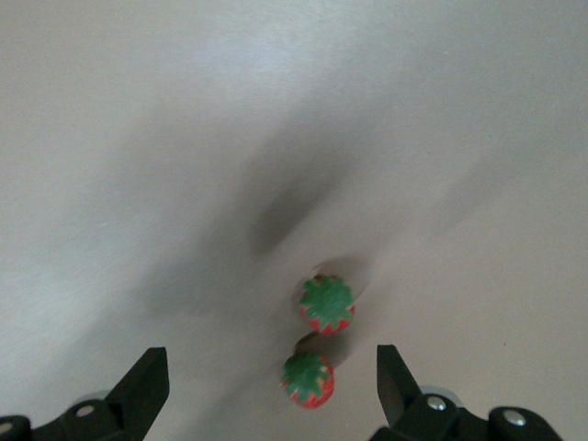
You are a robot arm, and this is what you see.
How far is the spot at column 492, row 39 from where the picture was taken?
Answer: Approximately 173mm.
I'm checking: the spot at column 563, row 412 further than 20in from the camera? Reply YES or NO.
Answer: NO
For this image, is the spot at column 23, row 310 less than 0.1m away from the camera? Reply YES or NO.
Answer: NO
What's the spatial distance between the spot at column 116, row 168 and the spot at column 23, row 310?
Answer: 101mm
